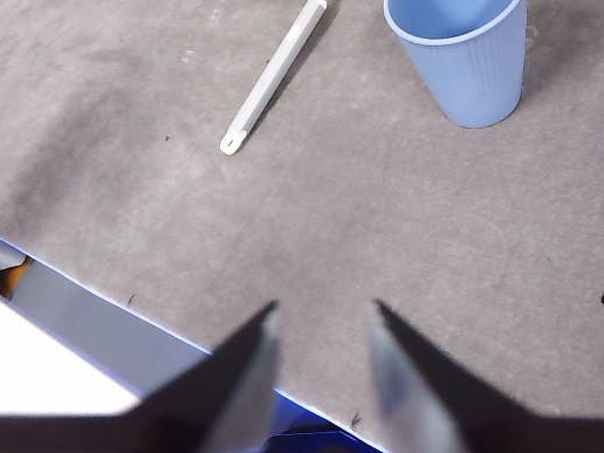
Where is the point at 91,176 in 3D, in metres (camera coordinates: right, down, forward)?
(-0.210, -0.051, 0.539)

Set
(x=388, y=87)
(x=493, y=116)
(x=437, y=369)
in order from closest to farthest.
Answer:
(x=437, y=369), (x=493, y=116), (x=388, y=87)

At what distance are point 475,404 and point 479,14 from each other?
1.108 ft

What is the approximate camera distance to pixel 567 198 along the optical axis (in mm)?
326

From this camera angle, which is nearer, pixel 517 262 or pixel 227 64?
pixel 517 262

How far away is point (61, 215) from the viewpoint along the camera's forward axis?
21.01 inches

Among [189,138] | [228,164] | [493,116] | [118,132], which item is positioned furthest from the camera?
[118,132]

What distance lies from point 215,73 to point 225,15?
0.075 meters

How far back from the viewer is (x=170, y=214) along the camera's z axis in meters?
0.471

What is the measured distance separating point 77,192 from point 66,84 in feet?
0.550

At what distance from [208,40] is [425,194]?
0.307 meters

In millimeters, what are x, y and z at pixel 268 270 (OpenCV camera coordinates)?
(-25, 34, 403)

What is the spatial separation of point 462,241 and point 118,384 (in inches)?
11.21

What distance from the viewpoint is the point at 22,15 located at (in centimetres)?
74.7

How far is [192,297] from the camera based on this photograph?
42.4cm

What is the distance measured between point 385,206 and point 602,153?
0.144m

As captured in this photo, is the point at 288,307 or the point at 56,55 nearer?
the point at 288,307

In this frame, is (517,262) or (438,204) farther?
(438,204)

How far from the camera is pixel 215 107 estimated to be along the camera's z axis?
1.647ft

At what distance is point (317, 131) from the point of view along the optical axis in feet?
1.433

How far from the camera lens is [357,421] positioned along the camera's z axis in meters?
0.330

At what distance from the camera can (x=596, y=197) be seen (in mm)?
318

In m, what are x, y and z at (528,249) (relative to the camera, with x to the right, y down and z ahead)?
(0.141, 0.015, 0.324)
